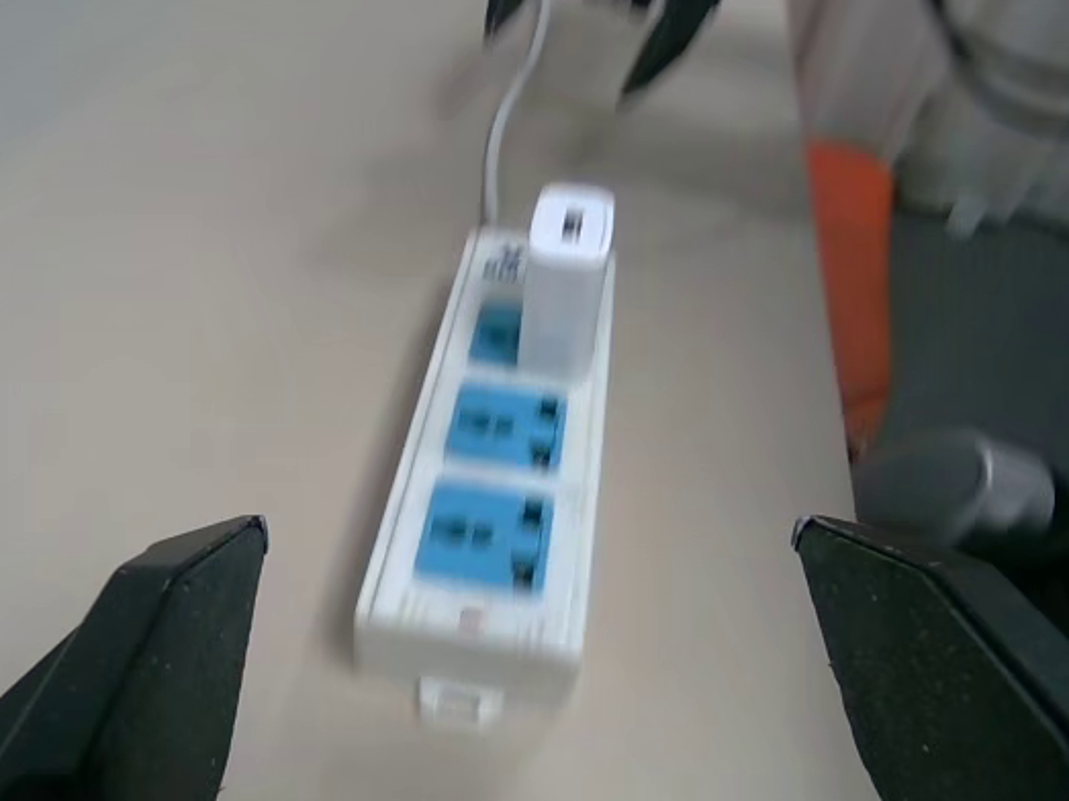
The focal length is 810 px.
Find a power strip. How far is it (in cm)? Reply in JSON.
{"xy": [473, 607], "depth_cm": 20.0}
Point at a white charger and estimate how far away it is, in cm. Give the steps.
Position in the image: (571, 225)
Edge pixels: (555, 375), (577, 184)
Size in pixels = √((577 - 555)² + (375 - 184)²) = 192 px
True size ≈ 5.6 cm
Depth = focal length · true size / size in pixels = 810 · 5.6 / 192 = 23.6 cm
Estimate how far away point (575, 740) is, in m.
0.208
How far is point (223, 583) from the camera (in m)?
0.089
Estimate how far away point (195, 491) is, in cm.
25.6
